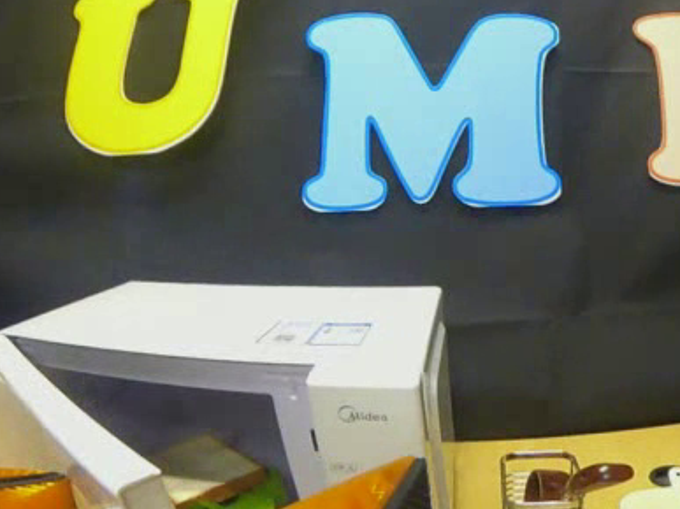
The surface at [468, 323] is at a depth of 0.736m.
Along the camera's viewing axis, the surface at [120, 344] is 0.446m out.
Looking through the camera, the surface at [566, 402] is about 0.710m away.
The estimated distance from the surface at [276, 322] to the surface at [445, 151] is 0.363m.
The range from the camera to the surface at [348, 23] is 0.745m.
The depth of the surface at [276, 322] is 0.528m.
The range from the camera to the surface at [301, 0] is 0.754m.
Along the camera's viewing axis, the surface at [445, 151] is 0.731m out.
